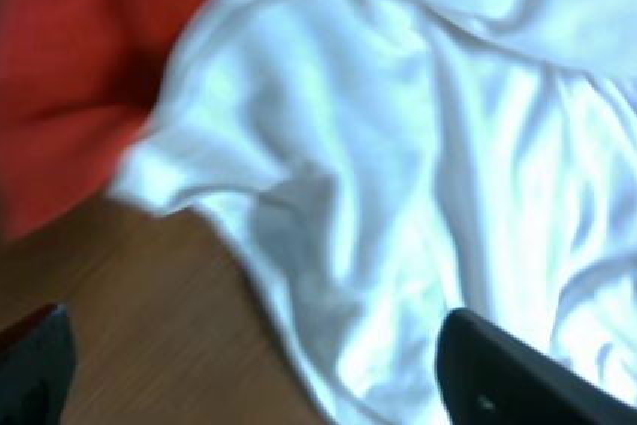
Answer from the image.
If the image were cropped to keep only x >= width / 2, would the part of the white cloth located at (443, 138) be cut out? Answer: No
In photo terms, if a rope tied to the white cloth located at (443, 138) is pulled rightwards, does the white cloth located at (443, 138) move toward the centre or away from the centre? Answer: Away from the centre
